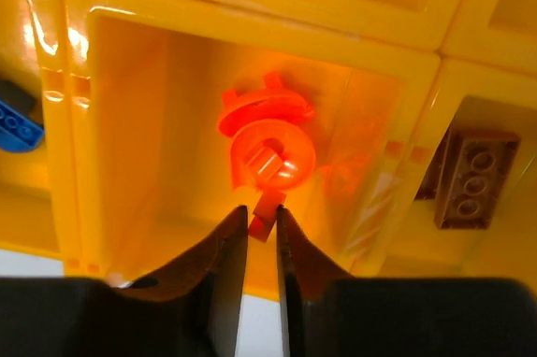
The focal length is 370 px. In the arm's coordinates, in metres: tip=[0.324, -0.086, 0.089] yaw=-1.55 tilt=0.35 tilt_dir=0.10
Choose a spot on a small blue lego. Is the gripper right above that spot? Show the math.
Small blue lego: pixel (1, 106)
Spot straight below the gripper: (260, 215)
Gap right in the picture ≈ -0.141 m
Gap up in the picture ≈ 0.025 m
Picture right, in the arm's axes = (cos(yaw), sin(yaw)) = (cos(-1.55), sin(-1.55)) = (0.021, -1.000)
Picture up, in the arm's axes = (-sin(yaw), cos(yaw)) = (1.000, 0.021)
Move = gap right × picture right + gap up × picture up = -0.141 × (0.021, -1.000) + 0.025 × (1.000, 0.021) = (0.022, 0.142) m
Goal = tip + move = (0.324, -0.086) + (0.022, 0.142) = (0.346, 0.056) m
Length of the move = √(0.022² + 0.142²) = 0.144 m
Lined up (within 0.02 m)? 0.144 ≥ 0.02, so no
